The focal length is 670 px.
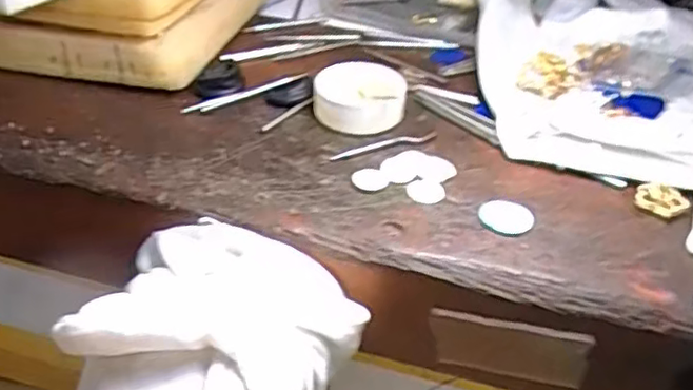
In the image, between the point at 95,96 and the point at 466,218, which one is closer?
the point at 466,218

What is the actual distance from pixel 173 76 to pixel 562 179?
0.471 ft

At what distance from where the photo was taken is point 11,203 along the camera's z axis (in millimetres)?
215

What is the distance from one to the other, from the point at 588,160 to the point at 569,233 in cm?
3.6

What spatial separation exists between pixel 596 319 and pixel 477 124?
3.45 inches

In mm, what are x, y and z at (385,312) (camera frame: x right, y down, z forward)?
(12, 34, 198)

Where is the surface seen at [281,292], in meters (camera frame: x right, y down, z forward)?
(-0.018, 0.027, 0.185)

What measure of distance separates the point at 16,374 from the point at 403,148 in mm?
223

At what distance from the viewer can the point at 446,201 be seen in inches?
8.19

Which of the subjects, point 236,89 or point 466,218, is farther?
point 236,89

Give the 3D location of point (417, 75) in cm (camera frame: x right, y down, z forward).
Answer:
(2.8, -4.7, 26.5)

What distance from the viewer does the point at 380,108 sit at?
0.762 feet

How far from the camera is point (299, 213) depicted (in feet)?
0.659

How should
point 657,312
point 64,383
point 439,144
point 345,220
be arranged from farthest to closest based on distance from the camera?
point 64,383 > point 439,144 > point 345,220 > point 657,312

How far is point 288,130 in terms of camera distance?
9.34 inches

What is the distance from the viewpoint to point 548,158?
0.226 m

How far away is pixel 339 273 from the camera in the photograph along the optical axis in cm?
19.4

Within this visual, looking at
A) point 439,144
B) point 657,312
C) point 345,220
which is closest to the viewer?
point 657,312

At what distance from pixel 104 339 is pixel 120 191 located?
0.055 meters

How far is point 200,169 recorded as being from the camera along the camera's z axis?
215mm

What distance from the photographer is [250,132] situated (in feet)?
0.769

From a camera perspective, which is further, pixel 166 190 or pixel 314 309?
pixel 166 190

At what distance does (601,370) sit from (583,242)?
0.036m
